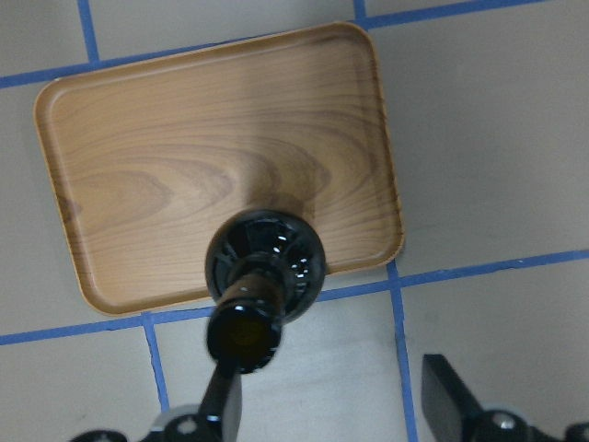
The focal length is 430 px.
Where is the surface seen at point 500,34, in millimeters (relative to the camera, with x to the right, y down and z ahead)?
(181, -167, 382)

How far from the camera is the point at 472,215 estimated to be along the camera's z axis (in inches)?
15.93

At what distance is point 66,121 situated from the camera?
0.387m

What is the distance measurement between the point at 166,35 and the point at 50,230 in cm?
21.2

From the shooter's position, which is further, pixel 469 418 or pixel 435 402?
pixel 435 402

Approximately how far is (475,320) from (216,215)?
27.3 cm

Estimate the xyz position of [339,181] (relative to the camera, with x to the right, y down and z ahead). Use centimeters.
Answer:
(3.8, -3.6, 39.6)

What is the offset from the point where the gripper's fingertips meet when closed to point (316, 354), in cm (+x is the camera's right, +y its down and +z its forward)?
(0.5, 7.4, 26.2)

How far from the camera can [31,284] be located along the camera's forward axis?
41.0 cm

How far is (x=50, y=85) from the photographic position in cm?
37.9

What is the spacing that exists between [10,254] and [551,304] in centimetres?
52.7

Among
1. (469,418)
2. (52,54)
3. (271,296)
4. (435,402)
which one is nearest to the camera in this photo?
(469,418)

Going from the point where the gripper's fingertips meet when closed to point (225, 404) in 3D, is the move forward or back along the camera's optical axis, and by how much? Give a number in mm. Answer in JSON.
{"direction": "back", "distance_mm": 37}

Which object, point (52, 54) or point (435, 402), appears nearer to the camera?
point (435, 402)

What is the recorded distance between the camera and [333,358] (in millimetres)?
423

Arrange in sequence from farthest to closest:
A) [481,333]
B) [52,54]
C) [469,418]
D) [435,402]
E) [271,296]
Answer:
[481,333], [52,54], [271,296], [435,402], [469,418]

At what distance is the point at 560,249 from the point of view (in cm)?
41.0

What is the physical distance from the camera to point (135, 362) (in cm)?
42.2

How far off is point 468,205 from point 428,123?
3.41 inches

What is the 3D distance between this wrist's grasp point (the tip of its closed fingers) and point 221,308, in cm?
5.6

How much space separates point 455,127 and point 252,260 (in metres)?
0.253

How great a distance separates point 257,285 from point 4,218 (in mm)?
327

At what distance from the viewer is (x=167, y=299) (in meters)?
0.411

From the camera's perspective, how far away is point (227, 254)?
260 millimetres

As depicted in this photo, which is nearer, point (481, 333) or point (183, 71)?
point (183, 71)

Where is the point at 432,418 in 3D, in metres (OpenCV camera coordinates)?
(0.045, 0.067, 0.144)

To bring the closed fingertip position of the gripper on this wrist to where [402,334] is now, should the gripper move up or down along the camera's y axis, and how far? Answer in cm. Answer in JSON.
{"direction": "down", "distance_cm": 5.5}
